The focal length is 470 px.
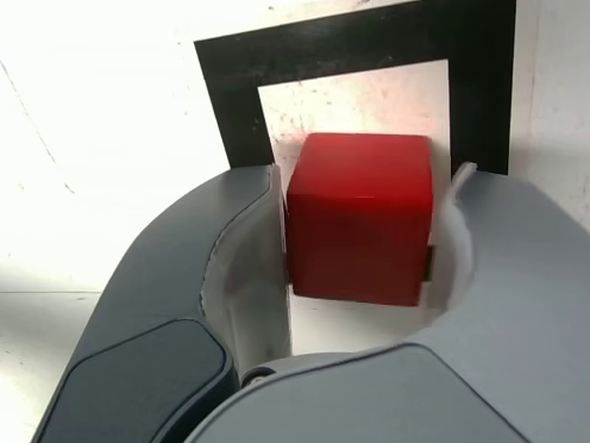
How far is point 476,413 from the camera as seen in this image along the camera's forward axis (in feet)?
0.183

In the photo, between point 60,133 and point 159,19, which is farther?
point 60,133

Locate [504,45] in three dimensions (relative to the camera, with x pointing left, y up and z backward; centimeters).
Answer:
(-6.1, 5.1, -13.6)

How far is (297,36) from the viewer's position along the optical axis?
145 mm

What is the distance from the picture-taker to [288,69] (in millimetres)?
151

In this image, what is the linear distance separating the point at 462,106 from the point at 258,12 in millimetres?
71

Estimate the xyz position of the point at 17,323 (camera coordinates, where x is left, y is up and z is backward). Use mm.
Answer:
(162, -59, -264)

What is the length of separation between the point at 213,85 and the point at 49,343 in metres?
0.200

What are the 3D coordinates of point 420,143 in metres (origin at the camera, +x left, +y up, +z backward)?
(-0.040, 0.025, -0.151)

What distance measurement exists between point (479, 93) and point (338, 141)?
46mm

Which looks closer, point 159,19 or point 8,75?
point 159,19

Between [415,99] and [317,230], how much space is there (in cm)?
5.7

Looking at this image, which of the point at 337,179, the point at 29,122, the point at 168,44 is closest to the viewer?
the point at 337,179

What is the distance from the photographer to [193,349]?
0.230 feet

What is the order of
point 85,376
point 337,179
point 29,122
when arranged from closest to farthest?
point 85,376
point 337,179
point 29,122

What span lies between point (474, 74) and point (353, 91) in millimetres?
37

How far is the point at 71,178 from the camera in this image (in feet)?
0.637

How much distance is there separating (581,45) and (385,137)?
6.0 cm

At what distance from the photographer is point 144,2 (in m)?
0.147

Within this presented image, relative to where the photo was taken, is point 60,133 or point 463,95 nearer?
point 463,95

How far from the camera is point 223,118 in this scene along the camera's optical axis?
16.6 cm

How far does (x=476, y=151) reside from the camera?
0.156 m

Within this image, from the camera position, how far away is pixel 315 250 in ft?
0.433
